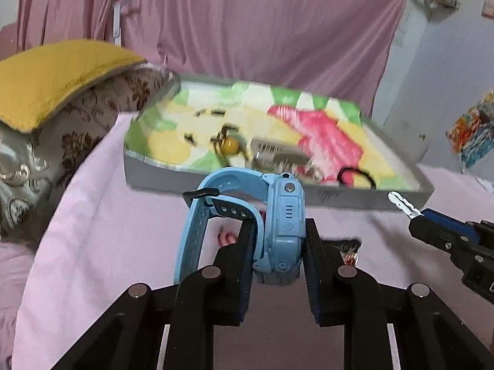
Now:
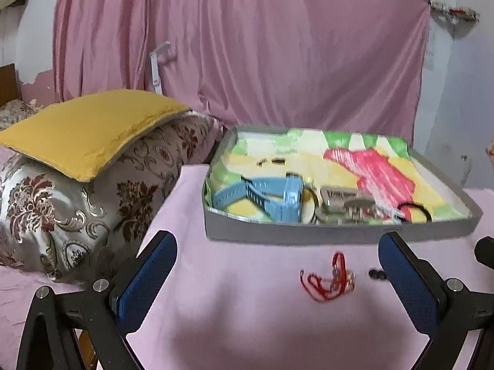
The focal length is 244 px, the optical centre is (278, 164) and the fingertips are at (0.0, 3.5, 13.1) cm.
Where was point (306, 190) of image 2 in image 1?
[234, 140]
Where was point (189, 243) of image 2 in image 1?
[109, 192]
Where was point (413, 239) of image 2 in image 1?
[351, 206]
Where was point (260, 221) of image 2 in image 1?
[177, 169]
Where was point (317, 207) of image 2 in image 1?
[247, 160]
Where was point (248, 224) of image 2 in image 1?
[164, 170]
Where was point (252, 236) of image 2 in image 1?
[169, 185]
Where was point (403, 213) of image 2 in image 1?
[345, 178]
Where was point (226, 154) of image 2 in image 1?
[164, 102]
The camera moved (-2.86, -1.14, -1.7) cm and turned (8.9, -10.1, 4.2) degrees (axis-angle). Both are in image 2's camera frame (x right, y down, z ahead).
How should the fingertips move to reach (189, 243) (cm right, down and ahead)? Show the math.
Same point in image 1: (109, 192)
Lens distortion: too large to triangulate
Estimated depth ≈ 20.8 cm
Right of the camera ≈ -8.3 cm
Down from the camera ≈ 7.4 cm
From the fingertips = (right, down, depth) − fingertips = (-8.3, 7.4, 20.8) − (0.0, 3.5, 13.1) = (-8.3, 3.9, 7.7) cm
Is that point where the fingertips would close? no
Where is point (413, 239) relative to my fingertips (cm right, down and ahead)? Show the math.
Same point in image 1: (351, 206)
Lens distortion: too large to triangulate
Estimated depth ≈ 23.3 cm
Right of the camera ≈ 15.2 cm
Down from the camera ≈ 8.4 cm
From the fingertips = (right, down, depth) − fingertips = (15.2, 8.4, 23.3) − (0.0, 3.5, 13.1) = (15.2, 4.9, 10.2) cm
Is that point where the fingertips would close? no
